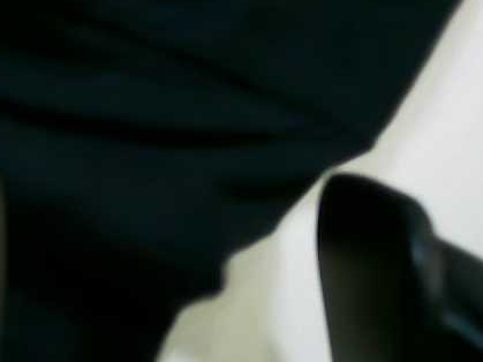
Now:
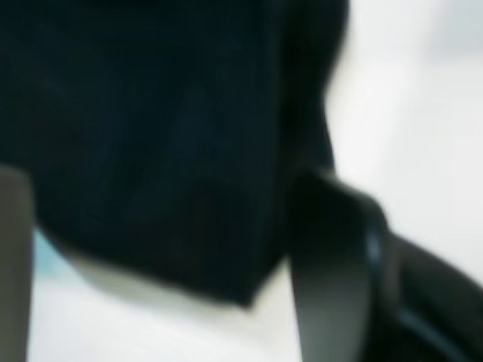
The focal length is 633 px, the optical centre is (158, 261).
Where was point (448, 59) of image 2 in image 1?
out of view
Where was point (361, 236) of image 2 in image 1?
on the gripper
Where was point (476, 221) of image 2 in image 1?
out of view
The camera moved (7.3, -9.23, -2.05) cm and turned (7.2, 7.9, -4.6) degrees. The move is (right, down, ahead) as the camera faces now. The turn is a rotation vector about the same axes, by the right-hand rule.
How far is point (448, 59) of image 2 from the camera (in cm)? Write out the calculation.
Same point in image 1: out of view, so can't triangulate
Depth ≈ 23.5 cm
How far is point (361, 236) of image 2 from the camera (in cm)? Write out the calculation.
Same point in image 1: it moves with the camera, so can't triangulate
Depth ≈ 8.7 cm
